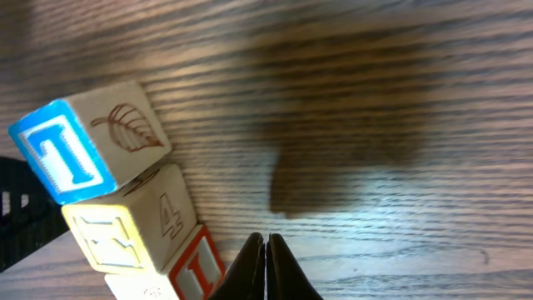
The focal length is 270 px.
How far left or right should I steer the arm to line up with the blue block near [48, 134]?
Left 6.4cm

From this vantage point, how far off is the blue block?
8.0cm

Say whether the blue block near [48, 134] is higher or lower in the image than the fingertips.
Higher

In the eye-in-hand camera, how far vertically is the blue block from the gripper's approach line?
Up 4.2cm

